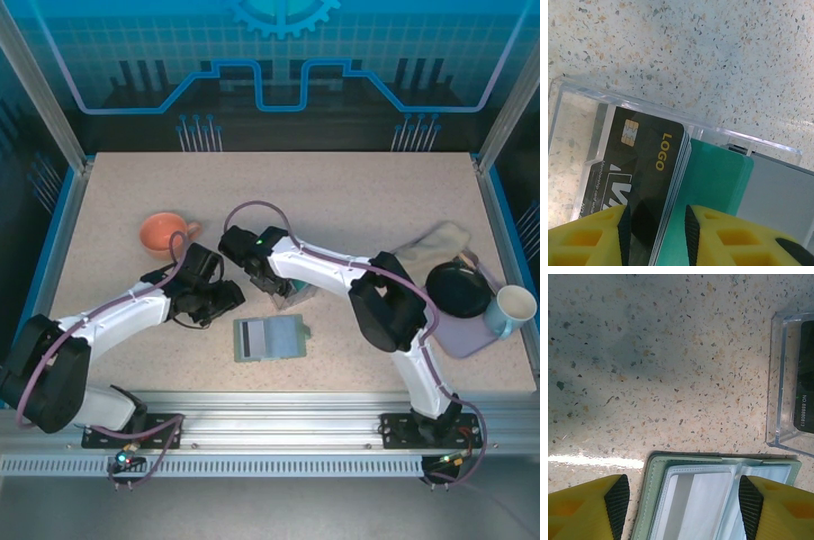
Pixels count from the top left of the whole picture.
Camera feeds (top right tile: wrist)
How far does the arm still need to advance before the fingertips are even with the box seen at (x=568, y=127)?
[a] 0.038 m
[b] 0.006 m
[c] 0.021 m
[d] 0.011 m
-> a
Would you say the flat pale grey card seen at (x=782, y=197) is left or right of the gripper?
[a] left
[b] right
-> b
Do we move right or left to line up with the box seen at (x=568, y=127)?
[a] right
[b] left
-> b
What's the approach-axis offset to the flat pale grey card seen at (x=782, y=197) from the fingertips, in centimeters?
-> 1.6 cm
